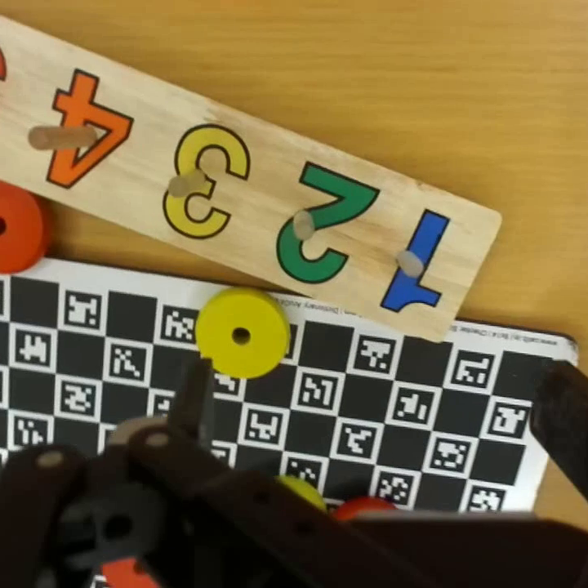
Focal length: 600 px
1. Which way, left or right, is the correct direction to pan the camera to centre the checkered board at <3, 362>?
Left.
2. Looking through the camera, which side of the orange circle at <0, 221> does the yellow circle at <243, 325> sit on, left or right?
Right.
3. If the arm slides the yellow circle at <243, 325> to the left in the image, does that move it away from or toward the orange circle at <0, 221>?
Toward.
